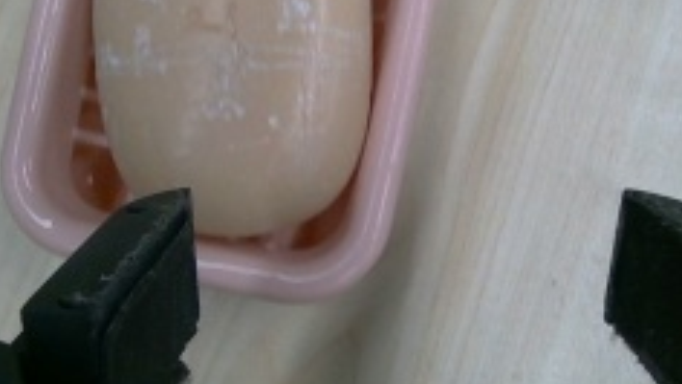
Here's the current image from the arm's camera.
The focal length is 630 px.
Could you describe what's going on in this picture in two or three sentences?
A close-up view looks down on a pale surface with a wood-grain pattern. A rounded, peach-colored bar with whitish marks sits in a glossy pink dish at the upper left. Two black gripper fingers reach in from the lower left and the right edge.
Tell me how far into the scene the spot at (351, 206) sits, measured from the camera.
0.13m
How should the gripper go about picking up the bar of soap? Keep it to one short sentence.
Grip it gently but firmly by its sides, since soap can be slippery.
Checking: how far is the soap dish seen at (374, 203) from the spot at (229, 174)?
0.03m
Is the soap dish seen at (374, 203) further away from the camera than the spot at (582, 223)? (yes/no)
no
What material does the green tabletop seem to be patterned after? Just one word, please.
Wood, though it's pale beige rather than green.
